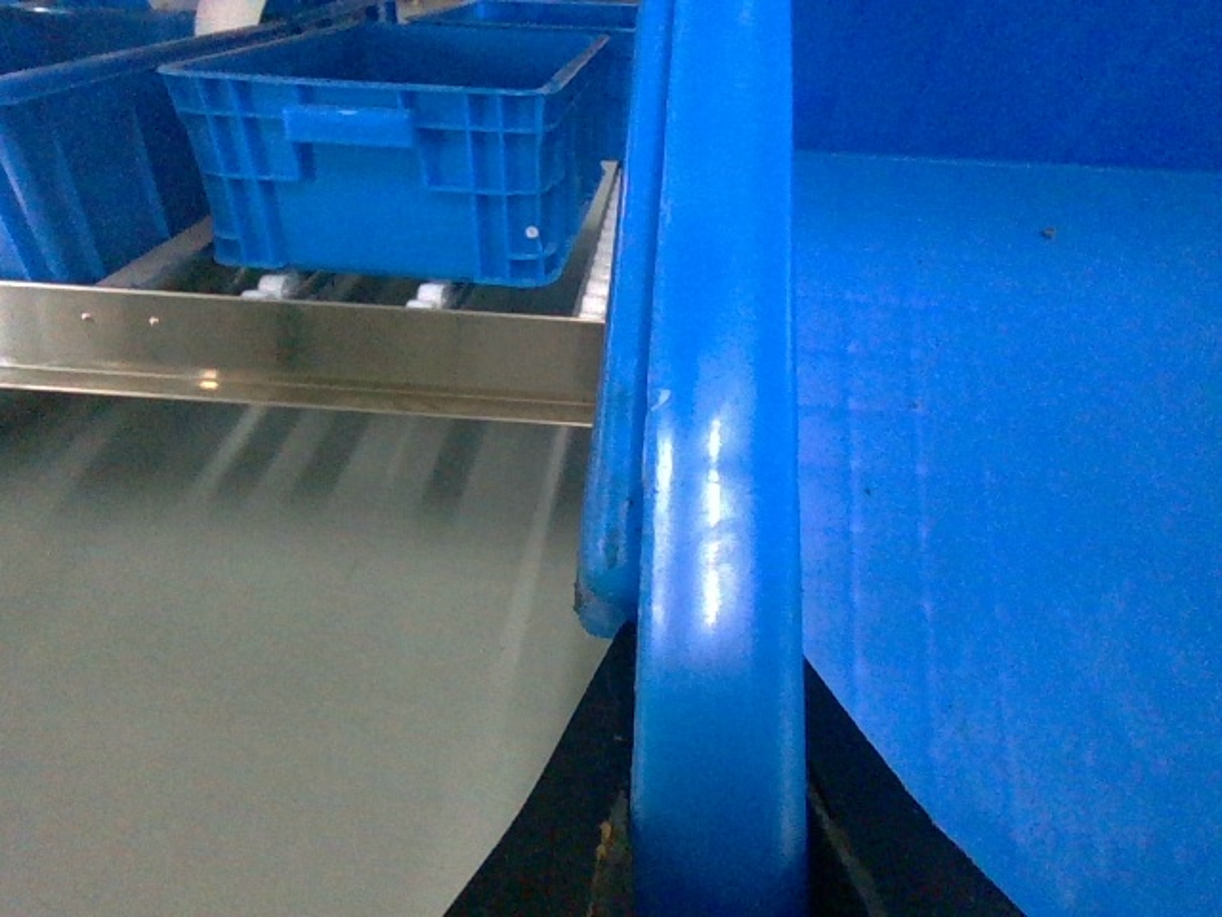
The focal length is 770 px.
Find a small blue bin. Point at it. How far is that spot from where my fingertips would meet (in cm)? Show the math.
Where the fingertips would meet: at (696, 650), depth ≈ 10.0 cm
Small blue bin: at (422, 151), depth ≈ 62.1 cm
Ahead = object depth − fingertip depth = 62.1 − 10.0 = 52.1 cm
Right of the fingertips ≈ -17.5 cm
Down from the fingertips ≈ -28.5 cm
Straight-line distance = √(ahead² + right² + down²) = √(52.1² + (-17.5)² + (-28.5)²) = 61.9 cm
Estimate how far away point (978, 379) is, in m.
0.262
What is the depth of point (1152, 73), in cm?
23.4
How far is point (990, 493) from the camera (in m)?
0.246
